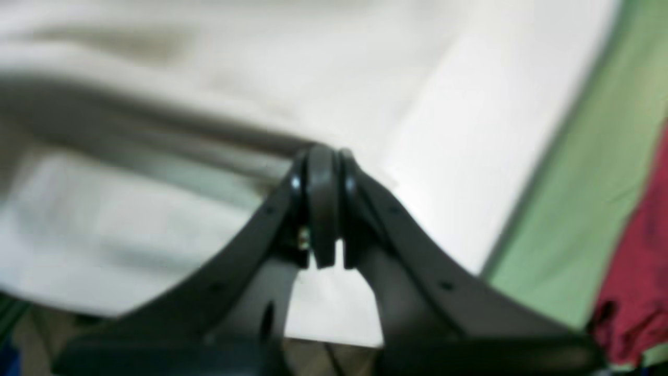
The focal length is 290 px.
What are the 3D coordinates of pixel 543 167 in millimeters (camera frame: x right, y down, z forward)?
(202, -20, 275)

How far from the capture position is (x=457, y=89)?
0.715ft

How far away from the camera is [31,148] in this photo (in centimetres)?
14.1

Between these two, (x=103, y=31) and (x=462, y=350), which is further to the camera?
(x=103, y=31)

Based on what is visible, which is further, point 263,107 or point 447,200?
point 447,200

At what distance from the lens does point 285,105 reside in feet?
0.58

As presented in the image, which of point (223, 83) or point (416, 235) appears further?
point (223, 83)

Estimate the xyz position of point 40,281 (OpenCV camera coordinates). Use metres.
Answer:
(-0.164, 0.052, 0.156)

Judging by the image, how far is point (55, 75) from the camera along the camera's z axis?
13.2cm

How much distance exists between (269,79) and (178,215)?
3.86 inches

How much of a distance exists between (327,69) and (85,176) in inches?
5.87

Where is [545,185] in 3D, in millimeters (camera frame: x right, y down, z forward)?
(208, -3, 281)

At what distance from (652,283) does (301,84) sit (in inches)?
22.95

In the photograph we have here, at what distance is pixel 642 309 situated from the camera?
1.416ft

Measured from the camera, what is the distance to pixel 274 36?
0.540 feet

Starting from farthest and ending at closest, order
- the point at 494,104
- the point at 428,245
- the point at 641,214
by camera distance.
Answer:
the point at 641,214, the point at 494,104, the point at 428,245

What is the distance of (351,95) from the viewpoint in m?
0.19

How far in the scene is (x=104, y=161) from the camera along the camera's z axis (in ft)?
0.49

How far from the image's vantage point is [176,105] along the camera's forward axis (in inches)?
5.72

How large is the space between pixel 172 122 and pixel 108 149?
1.41 inches

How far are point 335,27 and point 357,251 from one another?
14.1 cm

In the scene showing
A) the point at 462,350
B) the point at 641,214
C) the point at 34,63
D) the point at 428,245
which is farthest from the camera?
the point at 641,214
